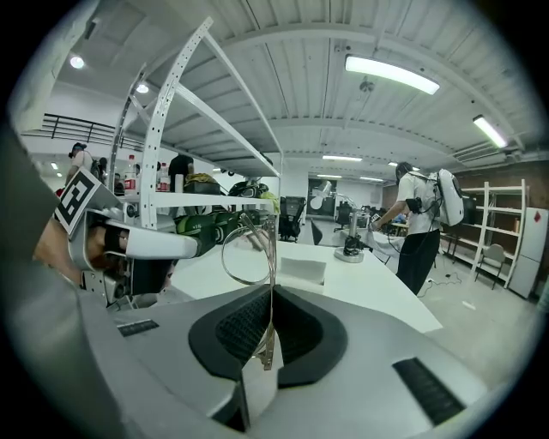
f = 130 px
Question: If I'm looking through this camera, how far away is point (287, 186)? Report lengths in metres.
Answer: It's about 4.965m away.

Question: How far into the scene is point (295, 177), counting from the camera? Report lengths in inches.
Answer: I'd say 190.9in.

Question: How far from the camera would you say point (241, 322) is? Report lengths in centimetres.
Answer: Estimated at 6.8cm.

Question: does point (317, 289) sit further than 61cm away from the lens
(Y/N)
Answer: N

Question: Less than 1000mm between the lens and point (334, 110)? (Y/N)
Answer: N

